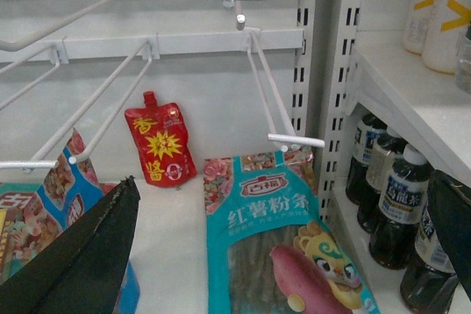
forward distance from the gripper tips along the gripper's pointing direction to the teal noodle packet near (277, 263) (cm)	21
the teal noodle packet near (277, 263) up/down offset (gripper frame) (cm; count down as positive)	31
